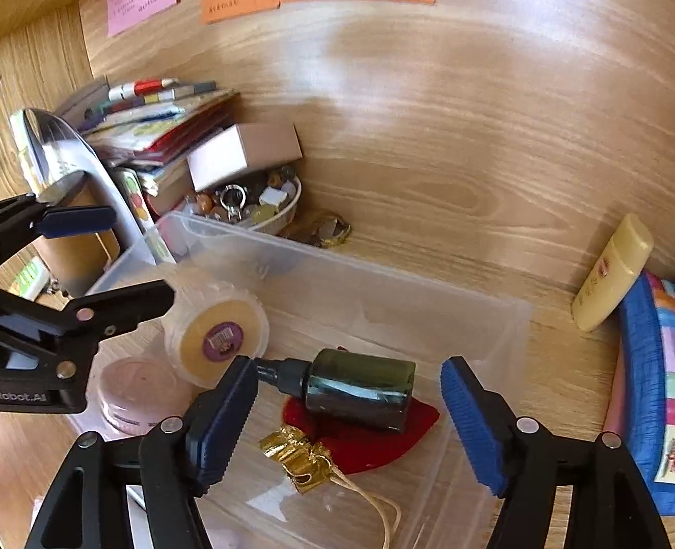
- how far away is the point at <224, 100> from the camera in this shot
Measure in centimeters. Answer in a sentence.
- Relative to the camera, the point at <224, 100> sits at a depth of 24.5 centimeters.
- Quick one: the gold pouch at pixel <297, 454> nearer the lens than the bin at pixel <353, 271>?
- yes
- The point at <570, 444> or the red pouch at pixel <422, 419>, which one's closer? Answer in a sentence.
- Of the two, the red pouch at pixel <422, 419> and the point at <570, 444>, the one nearest the camera is the point at <570, 444>.
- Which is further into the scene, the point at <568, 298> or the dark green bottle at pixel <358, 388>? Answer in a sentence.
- As for the point at <568, 298> and the dark green bottle at pixel <358, 388>, the farther away is the point at <568, 298>.
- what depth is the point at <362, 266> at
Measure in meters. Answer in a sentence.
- The estimated depth of the point at <362, 266> from the camera is 0.166 meters.
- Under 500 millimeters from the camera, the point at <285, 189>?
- yes
